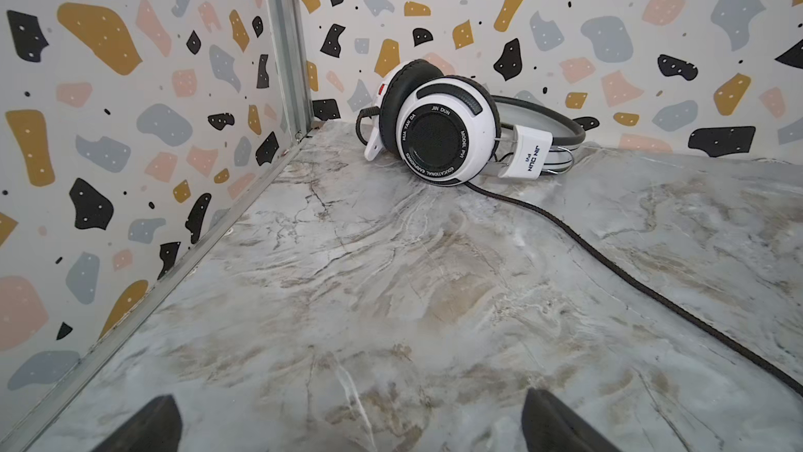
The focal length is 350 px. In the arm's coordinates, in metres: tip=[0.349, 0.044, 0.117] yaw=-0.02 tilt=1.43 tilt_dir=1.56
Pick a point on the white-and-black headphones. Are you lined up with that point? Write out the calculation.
White-and-black headphones: pixel (436, 118)
Where the gripper would land if it went straight down: below the image
Gap right in the image ≈ 0.080 m
Gap up in the image ≈ 0.265 m
Image right, in the arm's axes = (cos(yaw), sin(yaw)) = (cos(-0.02), sin(-0.02)) = (1.000, -0.020)
Image up, in the arm's axes = (-sin(yaw), cos(yaw)) = (0.020, 1.000)
Move = gap right × image right + gap up × image up = 0.080 × (1.000, -0.020) + 0.265 × (0.020, 1.000) = (0.085, 0.263) m
New position = tip + move = (0.349, 0.044) + (0.085, 0.263) = (0.434, 0.307) m
Length of the move = √(0.085² + 0.263²) = 0.276 m
Lined up (within 0.02 m)? 0.276 ≥ 0.02, so no
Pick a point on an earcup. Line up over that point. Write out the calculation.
Earcup: pixel (419, 71)
Where the gripper would land if it went straight down: below the image
Gap right in the image ≈ 0.073 m
Gap up in the image ≈ 0.326 m
Image right, in the arm's axes = (cos(yaw), sin(yaw)) = (cos(-0.02), sin(-0.02)) = (1.000, -0.020)
Image up, in the arm's axes = (-sin(yaw), cos(yaw)) = (0.020, 1.000)
Move = gap right × image right + gap up × image up = 0.073 × (1.000, -0.020) + 0.326 × (0.020, 1.000) = (0.080, 0.325) m
New position = tip + move = (0.349, 0.044) + (0.080, 0.325) = (0.429, 0.369) m
Length of the move = √(0.080² + 0.325²) = 0.335 m
Lined up already (within 0.02 m)? 0.335 ≥ 0.02, so no
